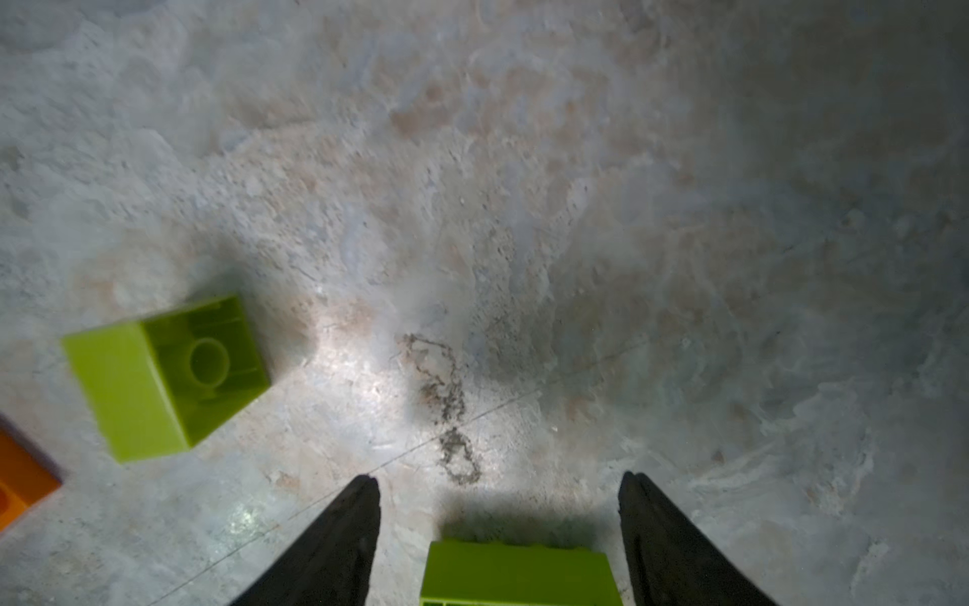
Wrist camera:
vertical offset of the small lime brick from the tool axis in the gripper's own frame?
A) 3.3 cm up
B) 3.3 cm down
A
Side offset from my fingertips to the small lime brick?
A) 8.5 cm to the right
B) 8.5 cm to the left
B
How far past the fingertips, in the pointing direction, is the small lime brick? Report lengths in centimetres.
0.7 cm.
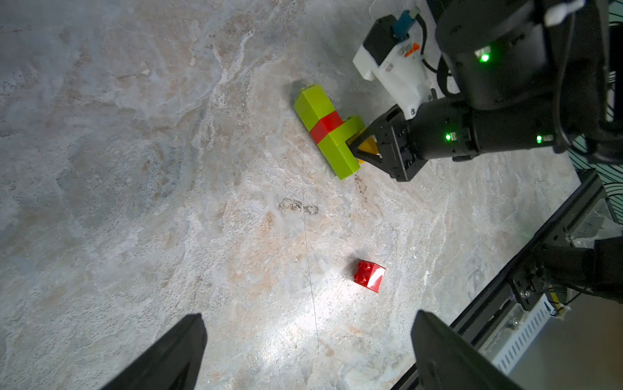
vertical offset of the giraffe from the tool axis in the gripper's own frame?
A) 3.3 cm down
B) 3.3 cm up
B
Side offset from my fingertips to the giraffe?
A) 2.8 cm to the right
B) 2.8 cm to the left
A
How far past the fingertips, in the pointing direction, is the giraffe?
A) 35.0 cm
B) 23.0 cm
B
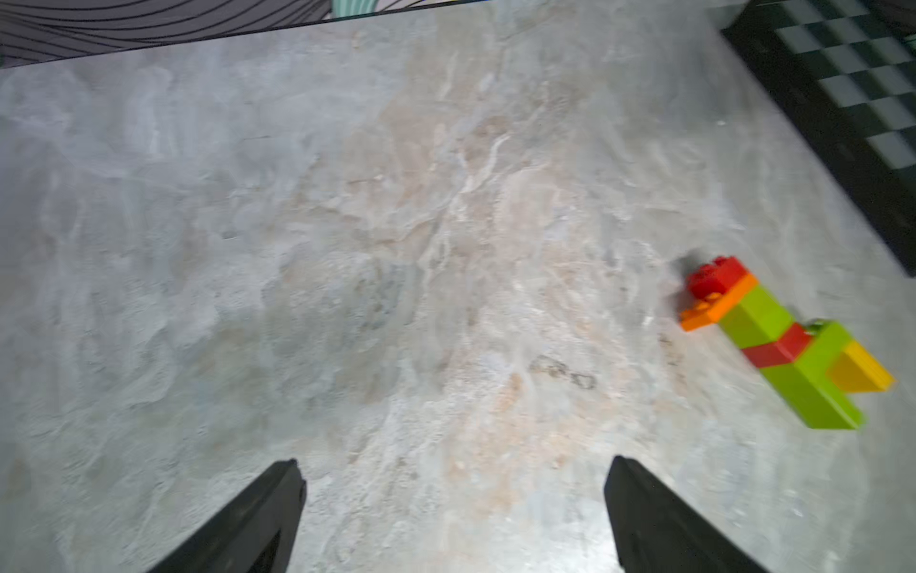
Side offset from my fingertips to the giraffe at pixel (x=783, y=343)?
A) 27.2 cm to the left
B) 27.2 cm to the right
B
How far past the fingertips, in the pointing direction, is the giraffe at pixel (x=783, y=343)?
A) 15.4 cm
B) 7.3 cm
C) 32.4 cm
A
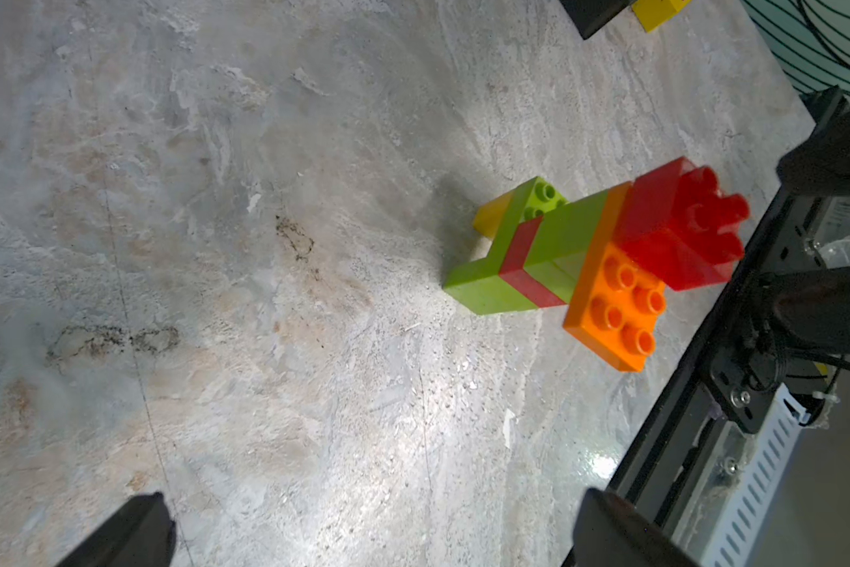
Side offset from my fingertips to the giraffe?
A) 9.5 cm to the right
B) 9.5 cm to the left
A
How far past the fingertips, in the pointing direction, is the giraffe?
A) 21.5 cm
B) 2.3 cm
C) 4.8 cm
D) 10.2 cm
D
